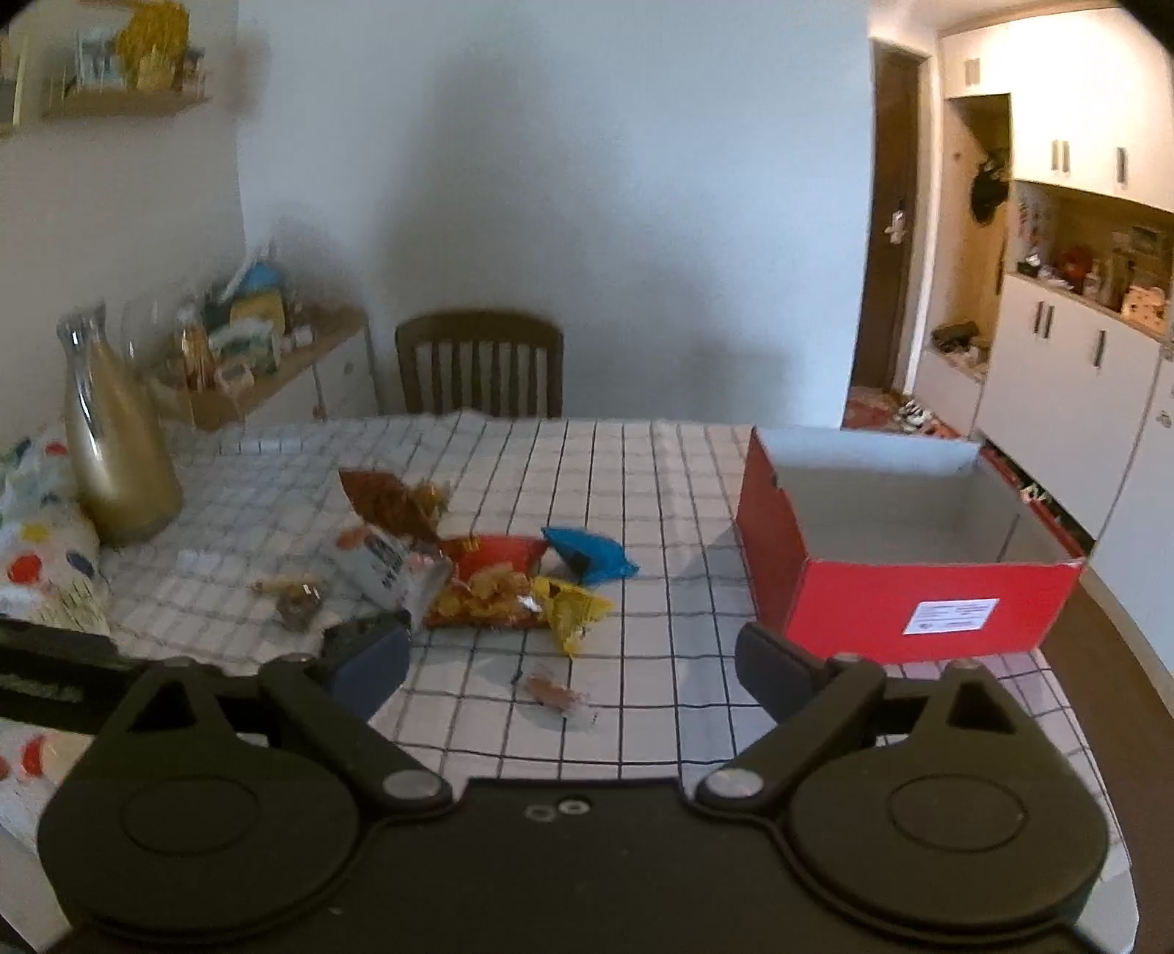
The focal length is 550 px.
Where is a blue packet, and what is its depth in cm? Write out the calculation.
Location: (588, 555)
Edges: (568, 568), (607, 537)
Span in the image = sqrt((607 - 568)^2 + (568 - 537)^2) = 50 px
Real span: about 4.3 cm
Depth = focal length * real span / span in the image = 550 * 4.3 / 50 = 47.3 cm
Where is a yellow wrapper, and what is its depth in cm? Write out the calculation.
Location: (577, 610)
Edges: (530, 584), (588, 629)
Span in the image = sqrt((588 - 530)^2 + (629 - 584)^2) = 73 px
Real span: about 5.5 cm
Depth = focal length * real span / span in the image = 550 * 5.5 / 73 = 41.4 cm
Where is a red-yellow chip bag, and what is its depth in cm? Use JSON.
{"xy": [492, 580], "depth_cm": 41.5}
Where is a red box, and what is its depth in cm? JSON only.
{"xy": [903, 588], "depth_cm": 33.1}
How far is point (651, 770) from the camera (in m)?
0.32
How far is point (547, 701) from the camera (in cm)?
36.6
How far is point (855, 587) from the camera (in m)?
0.34
